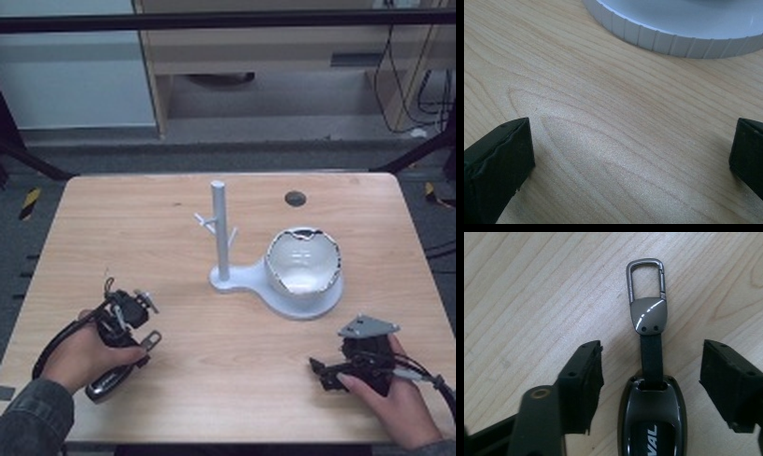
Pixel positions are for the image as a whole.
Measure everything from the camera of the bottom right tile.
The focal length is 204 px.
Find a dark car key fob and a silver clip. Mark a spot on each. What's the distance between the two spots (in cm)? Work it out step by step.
Dark car key fob: at (653, 419), depth ≈ 11.6 cm
Silver clip: at (646, 280), depth ≈ 12.0 cm
Offset in the image plane ≈ 8.1 cm
Depth offset = 12.0 - 11.6 = 0.4 cm
Total distance = √(offset in the image plane² + depth offset²) = √(8.1² + 0.4²) = 8.1 cm
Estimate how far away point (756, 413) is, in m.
0.072
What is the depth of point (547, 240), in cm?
11.9
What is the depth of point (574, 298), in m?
0.124
